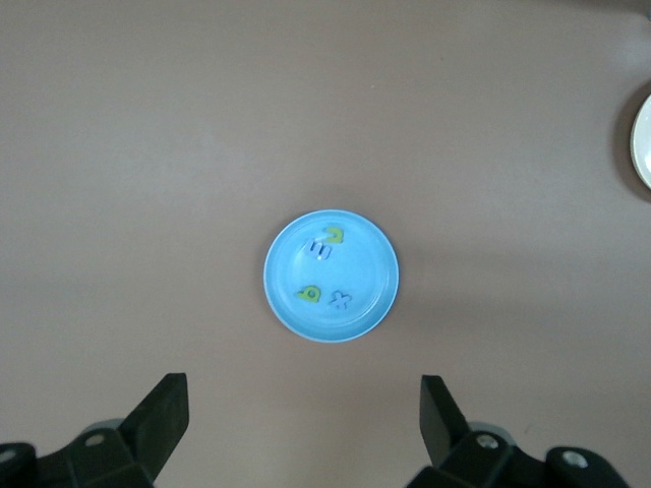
how far is the hand from the blue plate at (331, 264) at the finger tips
Measure in cm. Reply in plain English.
Straight-line range from the fingertips to the blue plate at (331, 264): 44.3 cm.
